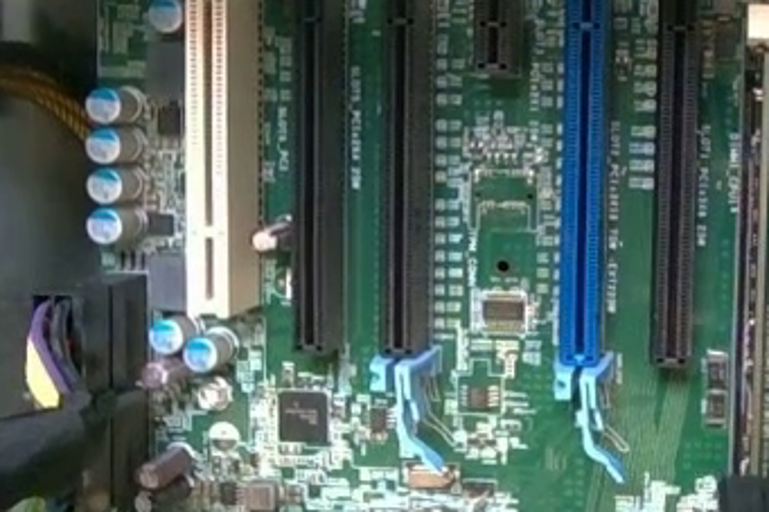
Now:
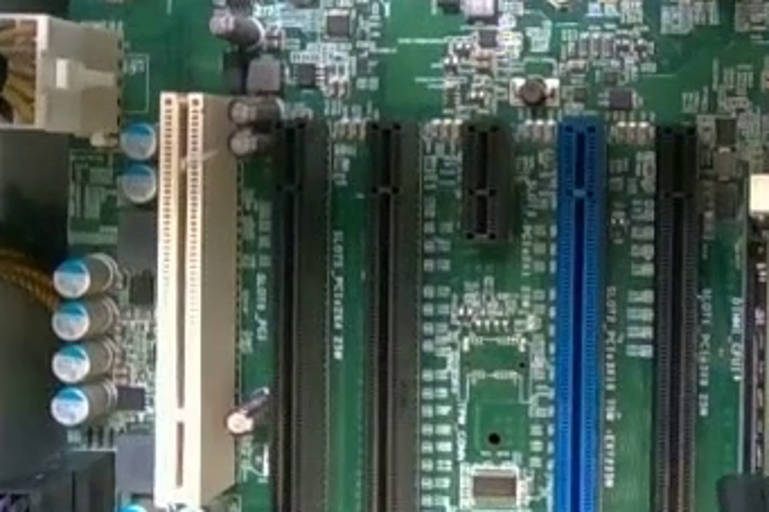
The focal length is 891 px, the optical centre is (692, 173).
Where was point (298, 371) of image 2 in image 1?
[319, 197]
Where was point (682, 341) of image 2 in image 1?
[682, 173]
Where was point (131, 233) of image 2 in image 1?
[159, 66]
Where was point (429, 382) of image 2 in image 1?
[442, 211]
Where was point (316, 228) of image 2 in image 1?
[335, 64]
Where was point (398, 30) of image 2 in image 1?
out of view
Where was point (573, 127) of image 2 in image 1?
out of view
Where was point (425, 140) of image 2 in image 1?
out of view
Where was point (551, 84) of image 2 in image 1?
out of view
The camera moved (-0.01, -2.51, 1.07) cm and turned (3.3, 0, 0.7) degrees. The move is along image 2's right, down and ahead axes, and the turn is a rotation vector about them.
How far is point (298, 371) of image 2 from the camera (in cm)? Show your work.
In image 1: (319, 197)
Lens distortion: small
Corrected for the turn = (319, 197) rotated by (-3.3, 0, -0.7) degrees = (318, 253)
Shift in y = 253 − 371 = -118 px
Pixels from centre = 253 − 173 = 80 px
Depth = (focal length × move down − pixels from centre × move ahead) / shift = (891 × (-2.51) − 80 × 1.07) / (-118) = (-2236.41 − 85.6) / (-118) = -2322.01 / (-118) = 19.7 cm
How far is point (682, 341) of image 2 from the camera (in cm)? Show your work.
In image 1: (682, 173)
Lens distortion: small
Corrected for the turn = (682, 173) rotated by (-3.3, 0, -0.7) degrees = (682, 224)
Shift in y = 224 − 341 = -117 px
Pixels from centre = 224 − 173 = 51 px
Depth = (focal length × move down − pixels from centre × move ahead) / shift = (891 × (-2.51) − 51 × 1.07) / (-117) = (-2236.41 − 54.57) / (-117) = -2290.98 / (-117) = 19.6 cm
